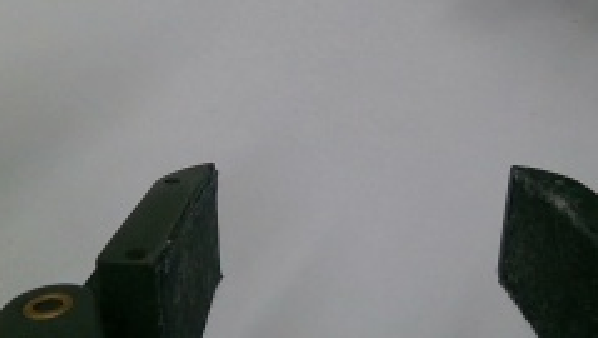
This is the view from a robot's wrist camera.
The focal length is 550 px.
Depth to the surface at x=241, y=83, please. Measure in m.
0.218 meters
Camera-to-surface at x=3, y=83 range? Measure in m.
0.194 meters
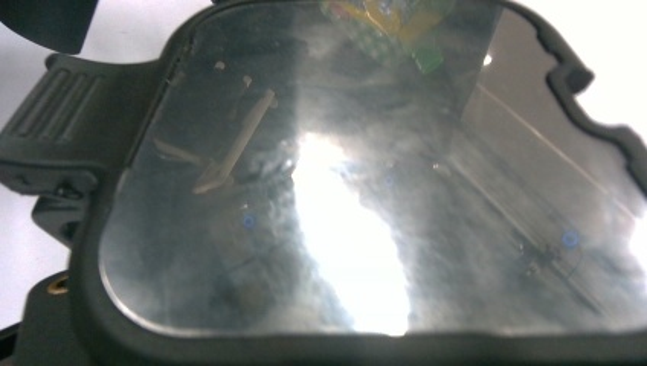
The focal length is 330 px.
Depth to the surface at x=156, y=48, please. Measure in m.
0.208 meters
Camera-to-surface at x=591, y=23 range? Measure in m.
0.223 meters
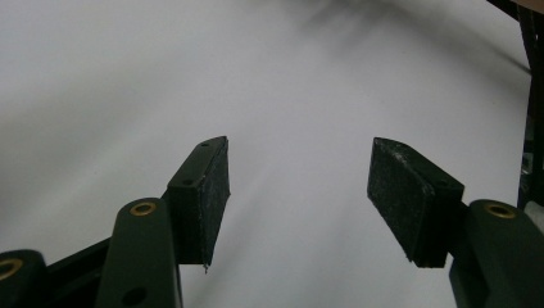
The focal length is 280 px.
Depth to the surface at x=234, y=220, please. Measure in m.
0.164 meters
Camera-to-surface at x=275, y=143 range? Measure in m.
0.195 meters
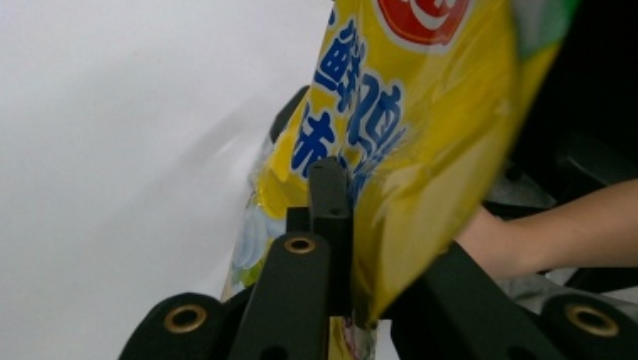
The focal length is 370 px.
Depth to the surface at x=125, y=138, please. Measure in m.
0.302 meters
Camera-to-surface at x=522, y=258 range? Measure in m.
0.305 meters
